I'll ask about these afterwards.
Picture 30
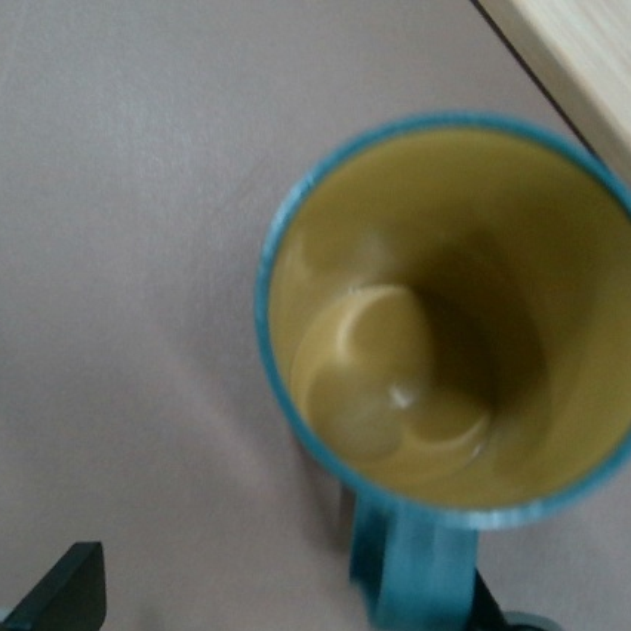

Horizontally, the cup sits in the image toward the right.
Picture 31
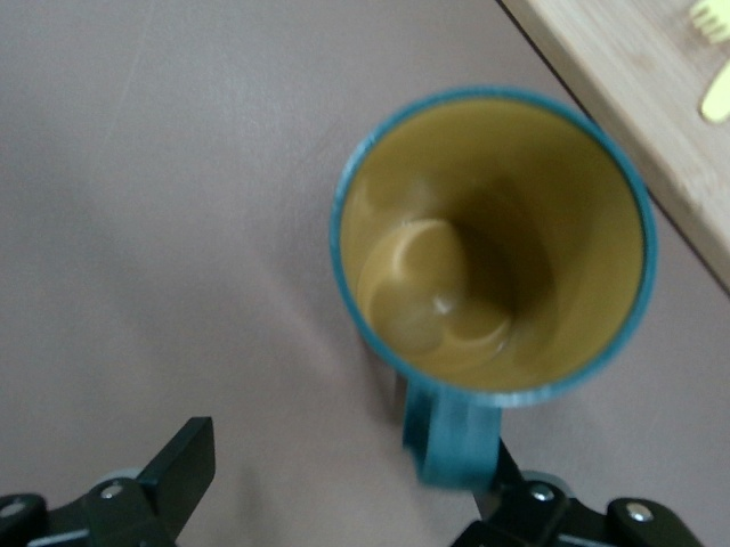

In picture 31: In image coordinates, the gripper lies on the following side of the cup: left.
